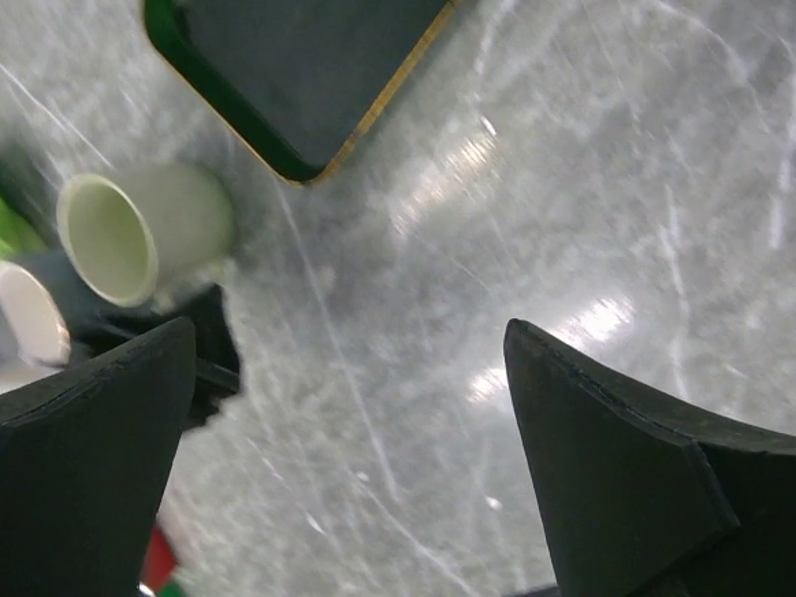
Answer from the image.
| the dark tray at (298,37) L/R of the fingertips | Left |
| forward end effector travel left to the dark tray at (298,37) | 9.7 inches |
